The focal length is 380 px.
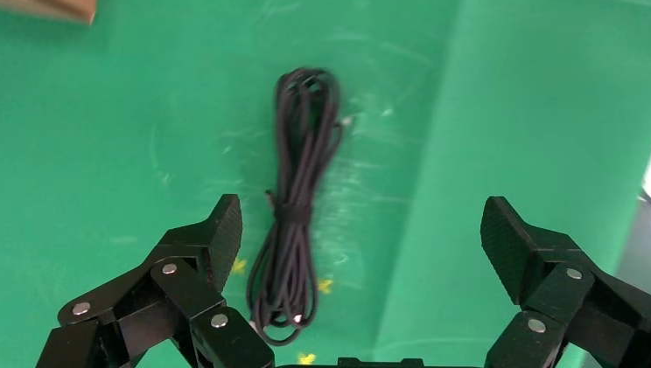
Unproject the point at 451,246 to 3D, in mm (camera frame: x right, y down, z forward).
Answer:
(85, 42, 253)

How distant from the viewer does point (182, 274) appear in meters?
0.104

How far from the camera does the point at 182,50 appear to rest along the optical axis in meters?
0.249

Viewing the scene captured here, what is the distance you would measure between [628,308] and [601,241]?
0.186 meters

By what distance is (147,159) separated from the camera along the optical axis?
260 mm

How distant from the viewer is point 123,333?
0.325ft

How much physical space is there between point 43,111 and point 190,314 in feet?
0.805

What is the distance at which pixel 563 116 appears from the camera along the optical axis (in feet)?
0.777

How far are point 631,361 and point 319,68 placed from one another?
0.207 m

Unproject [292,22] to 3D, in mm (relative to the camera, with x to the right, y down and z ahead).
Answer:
(-21, -103, 241)

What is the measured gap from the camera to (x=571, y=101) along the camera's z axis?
0.772ft

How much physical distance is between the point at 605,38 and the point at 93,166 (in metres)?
0.343

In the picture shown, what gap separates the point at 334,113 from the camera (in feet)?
0.785

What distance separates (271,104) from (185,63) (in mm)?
61

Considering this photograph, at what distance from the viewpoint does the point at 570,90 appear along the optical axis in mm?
234

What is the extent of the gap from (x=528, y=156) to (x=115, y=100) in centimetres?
27.4

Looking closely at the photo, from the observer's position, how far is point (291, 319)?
254 mm

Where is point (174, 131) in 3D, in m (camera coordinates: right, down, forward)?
(-0.100, -0.035, 0.256)
